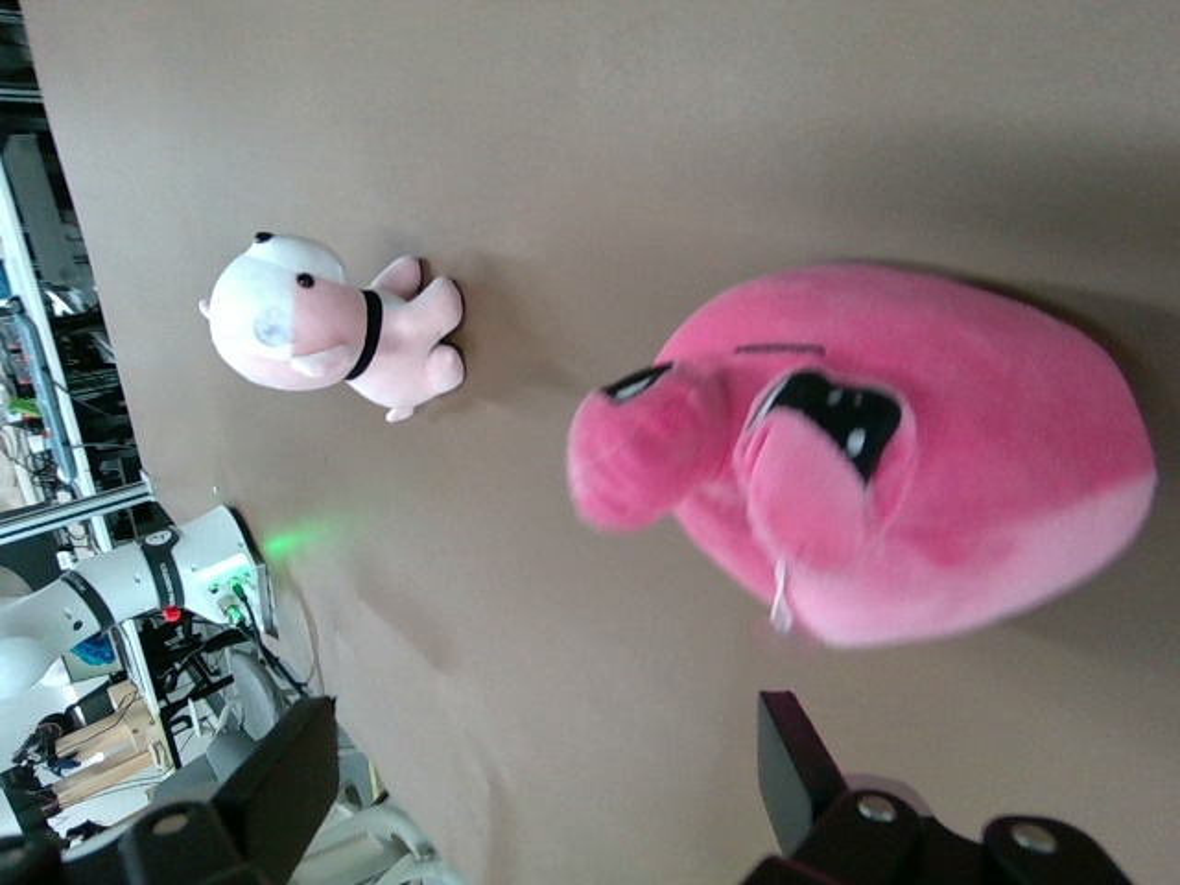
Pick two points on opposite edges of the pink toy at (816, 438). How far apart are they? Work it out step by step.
Physical span ≈ 19.6 cm
Edge pixels: (624, 380), (1132, 536)
Apparent span = sqrt((1132 - 624)^2 + (536 - 380)^2) = 531 px
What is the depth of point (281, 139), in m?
0.717
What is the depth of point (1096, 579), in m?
0.303
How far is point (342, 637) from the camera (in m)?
1.010
